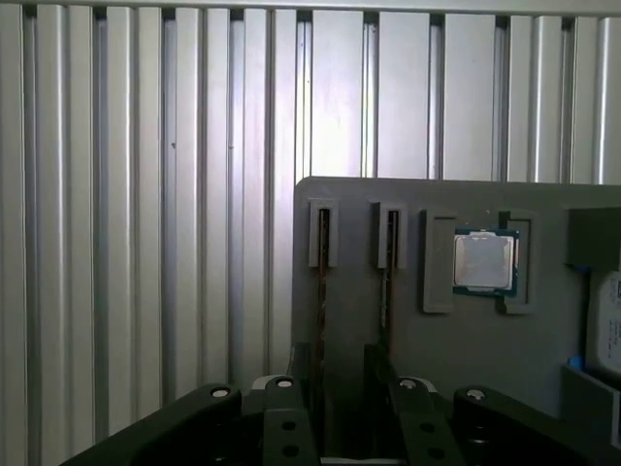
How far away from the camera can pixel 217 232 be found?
0.743 ft

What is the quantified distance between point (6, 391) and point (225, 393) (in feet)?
0.670

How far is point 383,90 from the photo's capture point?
225 mm

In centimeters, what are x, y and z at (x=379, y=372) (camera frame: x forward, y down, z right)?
(12.9, 4.5, 2.3)

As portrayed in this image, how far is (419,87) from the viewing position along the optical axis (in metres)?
0.226

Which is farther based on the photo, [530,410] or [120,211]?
[120,211]

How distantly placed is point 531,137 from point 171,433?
0.790 ft

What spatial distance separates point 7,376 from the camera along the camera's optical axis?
0.742 ft

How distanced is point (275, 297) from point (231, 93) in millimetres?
123

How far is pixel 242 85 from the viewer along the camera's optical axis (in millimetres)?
225

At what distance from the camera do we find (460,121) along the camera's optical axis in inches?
8.92

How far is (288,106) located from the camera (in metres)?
0.225

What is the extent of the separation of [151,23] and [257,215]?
127mm

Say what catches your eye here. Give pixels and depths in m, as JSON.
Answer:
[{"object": "thin dark ram stick", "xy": [322, 282], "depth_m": 0.217}, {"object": "flat grey holder", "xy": [437, 349], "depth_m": 0.224}, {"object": "grey tray", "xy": [457, 359], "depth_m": 0.225}, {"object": "square processor chip", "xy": [484, 260], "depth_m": 0.214}]

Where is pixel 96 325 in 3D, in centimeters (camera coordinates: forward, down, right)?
(22.7, 5.3, -12.8)

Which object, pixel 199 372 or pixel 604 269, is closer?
pixel 604 269

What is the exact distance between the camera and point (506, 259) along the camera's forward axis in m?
0.212

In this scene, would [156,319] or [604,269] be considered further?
[156,319]
